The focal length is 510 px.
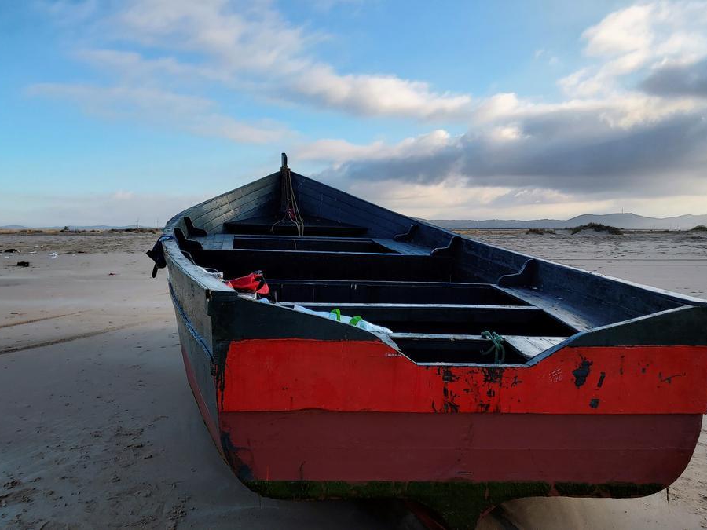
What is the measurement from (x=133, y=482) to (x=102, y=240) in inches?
952

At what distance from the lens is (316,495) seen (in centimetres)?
191

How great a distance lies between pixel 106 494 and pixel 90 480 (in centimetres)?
19

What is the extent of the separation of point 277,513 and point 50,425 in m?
1.88

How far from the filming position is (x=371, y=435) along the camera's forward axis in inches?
75.0

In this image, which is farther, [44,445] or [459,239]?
[459,239]

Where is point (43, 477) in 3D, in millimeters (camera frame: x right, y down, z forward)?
(-1637, 1121, 2606)

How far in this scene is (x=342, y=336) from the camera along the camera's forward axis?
6.04 feet

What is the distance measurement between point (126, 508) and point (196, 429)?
2.91 feet

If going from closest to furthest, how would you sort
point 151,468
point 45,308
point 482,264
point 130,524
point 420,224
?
point 130,524
point 151,468
point 482,264
point 420,224
point 45,308

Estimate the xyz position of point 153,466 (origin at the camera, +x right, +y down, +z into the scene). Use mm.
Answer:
(-1104, 1115, 2760)

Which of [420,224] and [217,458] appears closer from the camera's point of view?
[217,458]

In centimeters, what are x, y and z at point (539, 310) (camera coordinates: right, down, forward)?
(105, 26, 297)

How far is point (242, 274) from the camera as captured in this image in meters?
4.49

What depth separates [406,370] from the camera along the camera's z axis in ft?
6.10

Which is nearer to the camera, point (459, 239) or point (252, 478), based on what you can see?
point (252, 478)

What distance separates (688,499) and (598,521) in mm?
534

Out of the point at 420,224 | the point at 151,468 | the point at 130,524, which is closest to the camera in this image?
the point at 130,524

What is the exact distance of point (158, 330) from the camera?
6017 mm

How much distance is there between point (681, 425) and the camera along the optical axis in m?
2.02

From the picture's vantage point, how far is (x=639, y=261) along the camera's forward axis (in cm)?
1450

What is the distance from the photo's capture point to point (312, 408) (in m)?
1.86

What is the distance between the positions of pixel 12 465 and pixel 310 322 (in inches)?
84.6
